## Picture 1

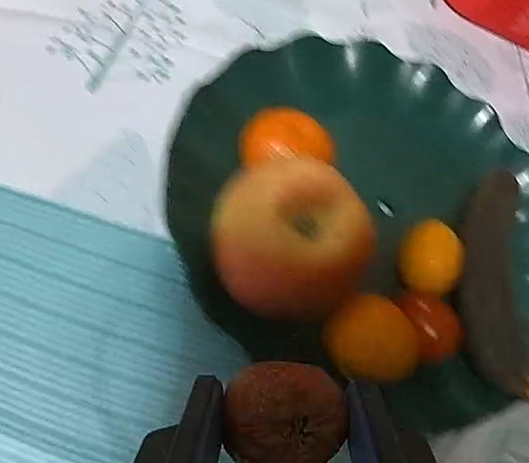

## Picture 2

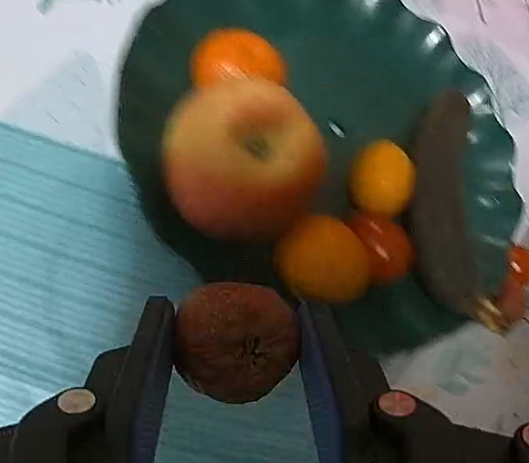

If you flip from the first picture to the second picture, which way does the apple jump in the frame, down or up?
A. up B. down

A

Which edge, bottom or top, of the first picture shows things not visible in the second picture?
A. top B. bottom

A

